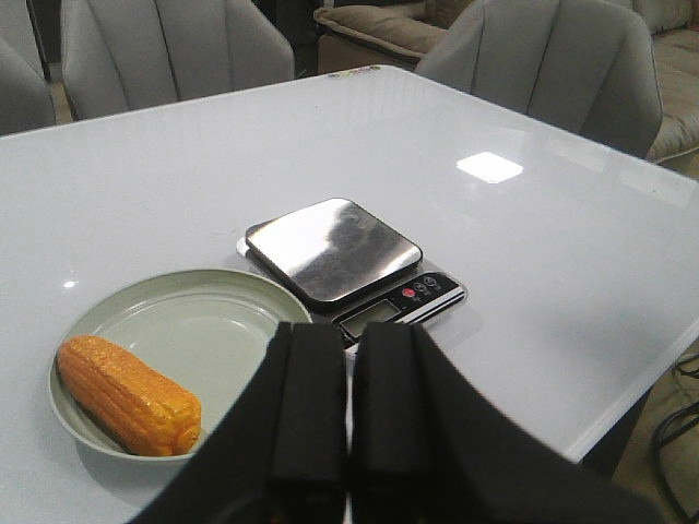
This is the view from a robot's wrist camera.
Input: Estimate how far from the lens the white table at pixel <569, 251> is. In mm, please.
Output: 610 millimetres.
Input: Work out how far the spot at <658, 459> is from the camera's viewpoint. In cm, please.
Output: 120.1 centimetres.
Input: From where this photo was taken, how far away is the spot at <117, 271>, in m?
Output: 0.538 metres.
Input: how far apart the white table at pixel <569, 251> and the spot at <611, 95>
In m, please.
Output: 0.623 metres.
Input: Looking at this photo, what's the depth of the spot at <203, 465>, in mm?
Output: 69 millimetres.
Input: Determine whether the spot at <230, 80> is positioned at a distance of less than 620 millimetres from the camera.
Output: No.
